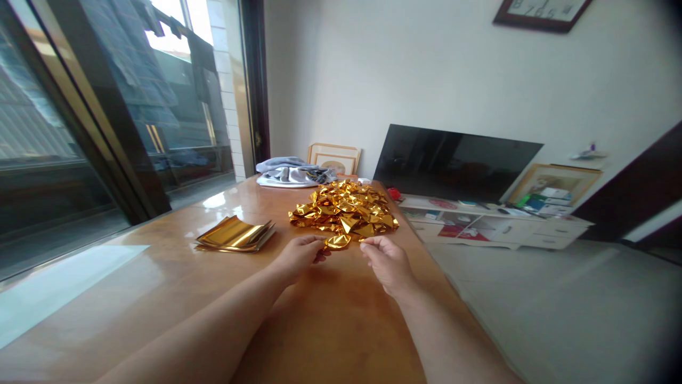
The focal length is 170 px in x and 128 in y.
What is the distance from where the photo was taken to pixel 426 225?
1.55 m

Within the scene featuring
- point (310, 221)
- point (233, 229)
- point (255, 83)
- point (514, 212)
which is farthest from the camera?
point (514, 212)

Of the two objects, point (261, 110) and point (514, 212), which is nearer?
point (261, 110)

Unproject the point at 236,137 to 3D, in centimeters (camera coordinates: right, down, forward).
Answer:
(-84.0, -62.9, 134.6)

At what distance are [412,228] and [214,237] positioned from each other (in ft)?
2.06

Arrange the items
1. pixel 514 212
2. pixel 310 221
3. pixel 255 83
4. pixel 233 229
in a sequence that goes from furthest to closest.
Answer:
pixel 514 212, pixel 255 83, pixel 310 221, pixel 233 229

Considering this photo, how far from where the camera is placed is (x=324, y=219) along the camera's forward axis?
1.733 feet

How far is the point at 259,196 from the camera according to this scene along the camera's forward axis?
156.5cm

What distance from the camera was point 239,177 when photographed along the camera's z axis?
156.4 cm

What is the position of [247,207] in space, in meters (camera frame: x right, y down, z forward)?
(-0.947, 0.143, 1.693)

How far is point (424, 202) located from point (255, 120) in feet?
5.46

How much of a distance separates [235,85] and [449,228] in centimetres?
248.7

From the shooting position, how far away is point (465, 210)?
154.7 cm

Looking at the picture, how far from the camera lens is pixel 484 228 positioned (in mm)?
1776

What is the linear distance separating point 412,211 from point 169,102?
2.56 metres

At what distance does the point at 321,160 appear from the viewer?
163.5cm

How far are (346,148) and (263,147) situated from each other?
72.7cm

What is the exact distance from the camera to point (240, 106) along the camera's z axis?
1.16m

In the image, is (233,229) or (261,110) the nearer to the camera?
(233,229)

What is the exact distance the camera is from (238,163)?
1.47m

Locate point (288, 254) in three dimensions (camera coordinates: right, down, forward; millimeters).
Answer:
(-93, 131, 292)

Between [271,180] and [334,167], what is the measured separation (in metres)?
0.87
